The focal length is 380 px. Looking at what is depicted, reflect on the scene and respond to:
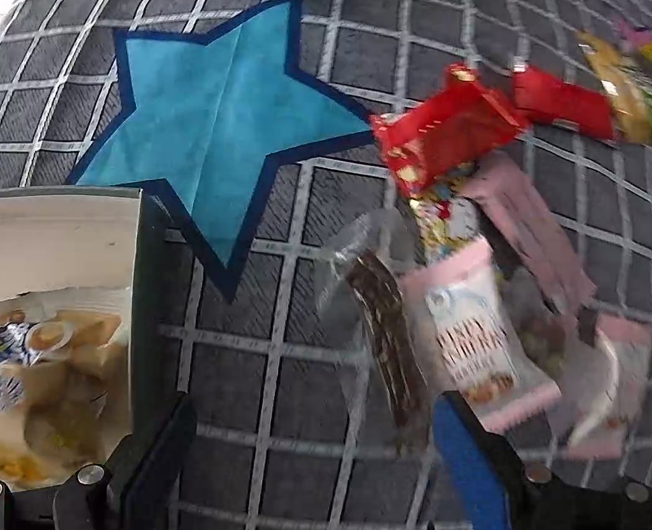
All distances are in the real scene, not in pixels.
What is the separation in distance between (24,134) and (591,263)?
1.274 ft

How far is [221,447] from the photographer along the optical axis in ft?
0.584

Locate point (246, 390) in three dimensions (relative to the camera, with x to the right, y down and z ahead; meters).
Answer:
(-0.040, 0.064, 0.185)

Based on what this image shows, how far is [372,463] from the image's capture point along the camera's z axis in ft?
0.606

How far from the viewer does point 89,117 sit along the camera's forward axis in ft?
0.641

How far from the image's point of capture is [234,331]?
0.188 meters

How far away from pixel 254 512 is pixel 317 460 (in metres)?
0.048

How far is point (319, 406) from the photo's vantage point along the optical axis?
7.36 inches

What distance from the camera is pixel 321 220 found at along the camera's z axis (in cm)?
20.0

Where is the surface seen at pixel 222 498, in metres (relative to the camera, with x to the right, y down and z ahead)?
(-0.056, 0.127, 0.174)

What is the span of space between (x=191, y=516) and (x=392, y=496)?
0.115 metres

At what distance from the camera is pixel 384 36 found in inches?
8.59

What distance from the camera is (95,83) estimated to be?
198mm

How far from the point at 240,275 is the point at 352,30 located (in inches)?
6.85

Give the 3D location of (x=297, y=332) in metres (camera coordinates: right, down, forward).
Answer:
(-0.014, 0.034, 0.191)

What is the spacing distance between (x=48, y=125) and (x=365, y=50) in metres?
0.214

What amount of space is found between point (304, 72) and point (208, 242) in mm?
116

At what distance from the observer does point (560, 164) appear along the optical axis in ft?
0.701
